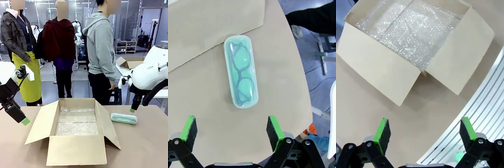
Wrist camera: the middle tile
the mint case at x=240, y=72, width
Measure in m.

0.062 m

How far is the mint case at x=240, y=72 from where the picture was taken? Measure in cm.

26.8 cm

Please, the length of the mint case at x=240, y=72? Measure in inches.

6.3 in

